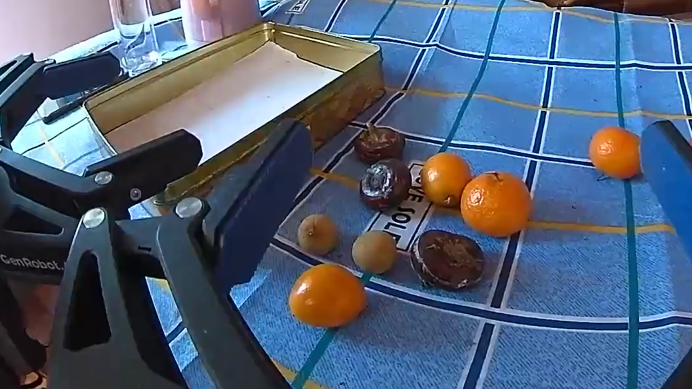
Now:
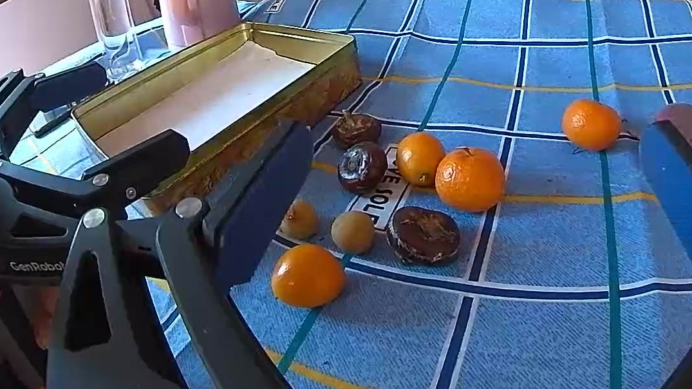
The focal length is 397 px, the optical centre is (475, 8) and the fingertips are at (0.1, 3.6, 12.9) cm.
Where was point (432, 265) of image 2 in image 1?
[454, 290]
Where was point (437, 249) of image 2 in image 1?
[462, 276]
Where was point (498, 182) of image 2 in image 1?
[524, 208]
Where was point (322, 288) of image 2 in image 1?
[341, 307]
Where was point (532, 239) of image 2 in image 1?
[555, 267]
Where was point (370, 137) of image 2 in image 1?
[394, 153]
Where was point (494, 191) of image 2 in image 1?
[519, 217]
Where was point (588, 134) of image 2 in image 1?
[614, 161]
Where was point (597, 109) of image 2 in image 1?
[625, 138]
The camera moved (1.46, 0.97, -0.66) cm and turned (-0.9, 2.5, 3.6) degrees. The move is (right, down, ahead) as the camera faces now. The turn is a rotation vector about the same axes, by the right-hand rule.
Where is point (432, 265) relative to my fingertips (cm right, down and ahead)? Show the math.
Match in image 1: (454, 290)
Lens distortion: too large to triangulate
Depth ≈ 18.0 cm
Right of the camera ≈ -2.3 cm
Down from the camera ≈ 13.8 cm
From the fingertips = (right, down, depth) - fingertips = (-2.3, 13.8, 18.0) - (0.1, 3.6, 12.9) = (-2.4, 10.2, 5.1) cm
Would closing now pinch that exact spot? no
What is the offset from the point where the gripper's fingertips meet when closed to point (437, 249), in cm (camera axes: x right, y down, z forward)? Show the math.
Match in image 1: (462, 276)
Lens distortion: too large to triangulate
Depth ≈ 18.3 cm
Right of the camera ≈ -2.0 cm
Down from the camera ≈ 12.9 cm
From the fingertips = (right, down, depth) - fingertips = (-2.0, 12.9, 18.3) - (0.1, 3.6, 12.9) = (-2.1, 9.3, 5.4) cm
Would closing now pinch that exact spot? no
